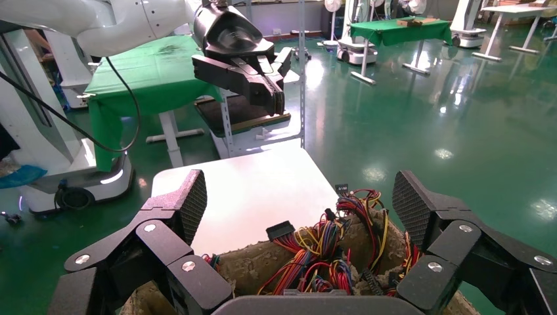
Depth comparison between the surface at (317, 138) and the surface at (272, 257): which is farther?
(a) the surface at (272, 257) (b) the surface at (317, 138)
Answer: (b)
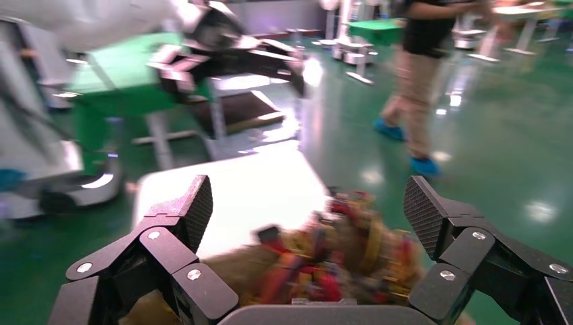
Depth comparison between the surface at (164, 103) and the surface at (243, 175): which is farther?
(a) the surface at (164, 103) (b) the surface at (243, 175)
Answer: (a)
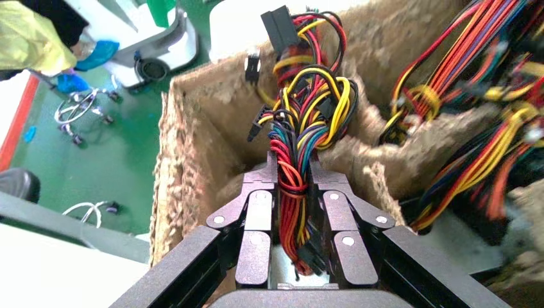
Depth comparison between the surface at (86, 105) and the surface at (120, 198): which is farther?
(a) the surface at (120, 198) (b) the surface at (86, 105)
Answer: (b)
